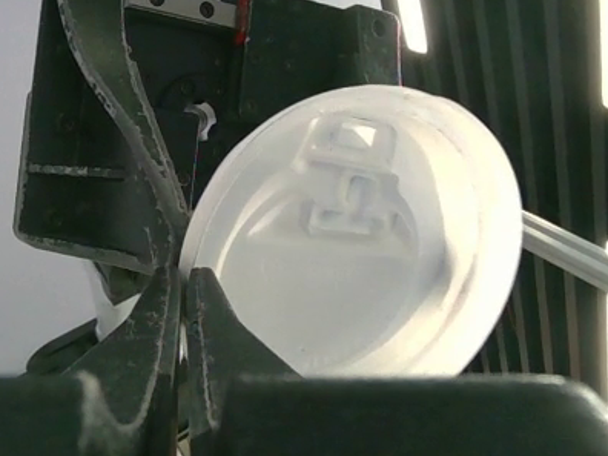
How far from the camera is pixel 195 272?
135 mm

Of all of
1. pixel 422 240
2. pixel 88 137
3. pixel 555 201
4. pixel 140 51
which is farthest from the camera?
pixel 555 201

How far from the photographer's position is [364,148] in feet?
0.53

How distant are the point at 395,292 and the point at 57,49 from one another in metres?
0.13

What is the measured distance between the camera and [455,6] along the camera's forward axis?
2822 millimetres

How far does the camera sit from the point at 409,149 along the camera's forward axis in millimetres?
166

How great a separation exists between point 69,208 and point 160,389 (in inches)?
5.16

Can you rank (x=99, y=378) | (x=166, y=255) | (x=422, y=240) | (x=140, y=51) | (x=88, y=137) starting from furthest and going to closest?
(x=140, y=51) > (x=88, y=137) > (x=422, y=240) > (x=166, y=255) > (x=99, y=378)

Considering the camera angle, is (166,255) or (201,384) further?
(166,255)

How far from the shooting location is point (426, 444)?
0.111 feet

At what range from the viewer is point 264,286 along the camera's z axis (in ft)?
0.53

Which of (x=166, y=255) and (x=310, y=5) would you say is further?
(x=310, y=5)

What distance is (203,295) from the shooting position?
0.12m

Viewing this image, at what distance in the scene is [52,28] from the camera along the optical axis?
197 millimetres

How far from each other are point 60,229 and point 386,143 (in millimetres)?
98

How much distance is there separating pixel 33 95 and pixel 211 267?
0.308 feet

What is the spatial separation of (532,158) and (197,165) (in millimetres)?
2869

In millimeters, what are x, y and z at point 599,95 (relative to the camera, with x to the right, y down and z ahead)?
(1023, -469, 2477)

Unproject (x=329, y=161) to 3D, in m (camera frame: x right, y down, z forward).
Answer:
(0.006, -0.016, 0.160)

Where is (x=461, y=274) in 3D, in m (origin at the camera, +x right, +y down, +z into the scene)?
(0.039, 0.011, 0.177)

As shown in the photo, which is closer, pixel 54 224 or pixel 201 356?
pixel 201 356

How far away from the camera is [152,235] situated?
0.16 metres

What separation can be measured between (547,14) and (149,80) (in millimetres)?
2519
